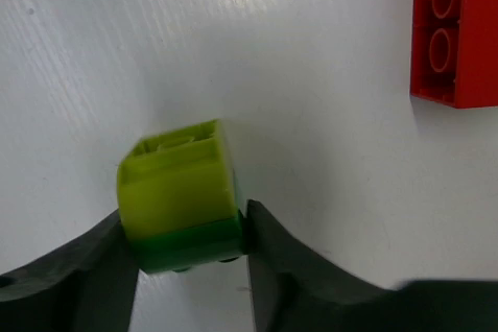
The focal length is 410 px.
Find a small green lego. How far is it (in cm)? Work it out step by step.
Pixel: (175, 188)
Endpoints: (120, 212), (234, 187)
Size in pixels = sqrt((234 - 120)^2 + (212 - 187)^2) = 117 px
Real size: about 3.2 cm
Distance from the camera = focal length * real size / size in pixels = 410 * 3.2 / 117 = 11.2 cm
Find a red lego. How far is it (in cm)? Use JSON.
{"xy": [473, 31], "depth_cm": 10.7}
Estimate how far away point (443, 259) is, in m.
0.16
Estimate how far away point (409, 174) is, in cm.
15.1
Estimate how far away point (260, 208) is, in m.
0.13
